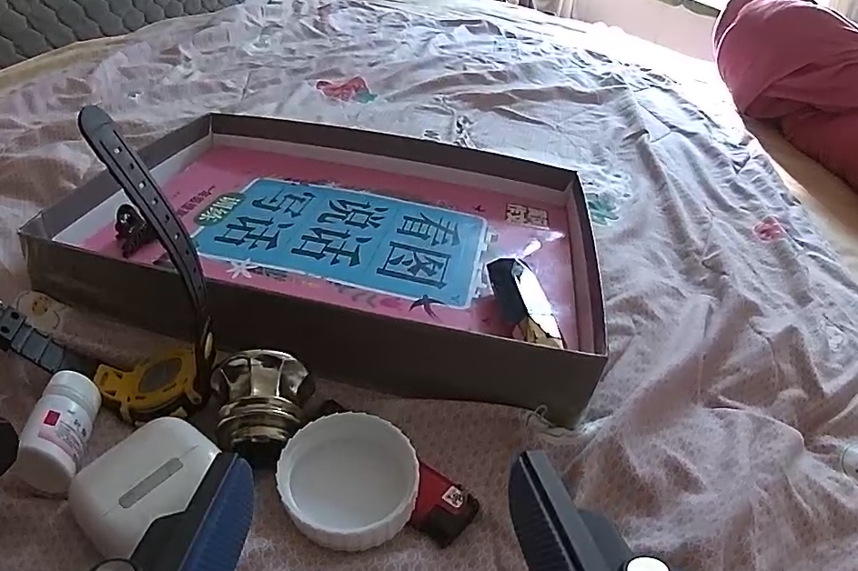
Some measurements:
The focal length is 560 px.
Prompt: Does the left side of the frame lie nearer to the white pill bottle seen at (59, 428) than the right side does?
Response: Yes.

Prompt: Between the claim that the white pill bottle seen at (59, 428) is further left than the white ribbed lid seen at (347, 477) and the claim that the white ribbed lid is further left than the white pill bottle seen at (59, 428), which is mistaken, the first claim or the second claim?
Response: The second claim.

